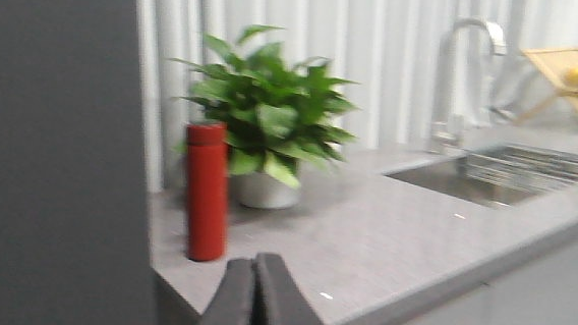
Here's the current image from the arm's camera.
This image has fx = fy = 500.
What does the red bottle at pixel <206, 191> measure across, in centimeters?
Best guess: 6.7 centimeters.
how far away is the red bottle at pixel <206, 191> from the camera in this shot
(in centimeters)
Maybe 78.2 centimeters.
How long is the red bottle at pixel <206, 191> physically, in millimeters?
I'd say 227 millimeters.
